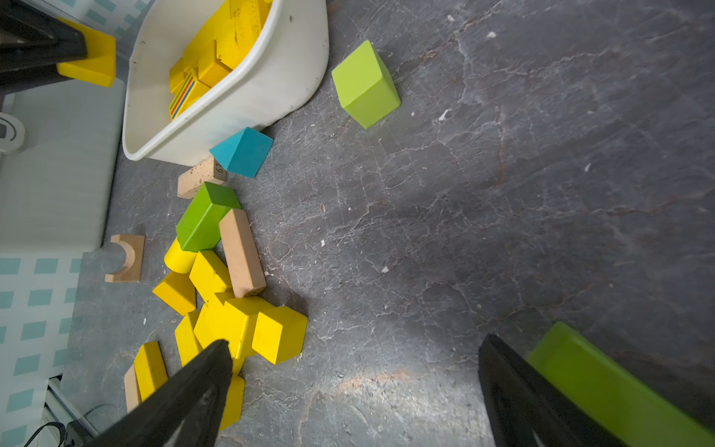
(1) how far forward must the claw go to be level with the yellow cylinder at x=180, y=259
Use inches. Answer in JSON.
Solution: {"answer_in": 5.5}
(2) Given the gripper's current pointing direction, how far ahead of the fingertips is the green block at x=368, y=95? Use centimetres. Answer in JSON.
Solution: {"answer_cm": 10.4}
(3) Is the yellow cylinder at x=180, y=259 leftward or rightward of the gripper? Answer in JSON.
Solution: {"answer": "left"}
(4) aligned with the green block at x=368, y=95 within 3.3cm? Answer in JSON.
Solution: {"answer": false}
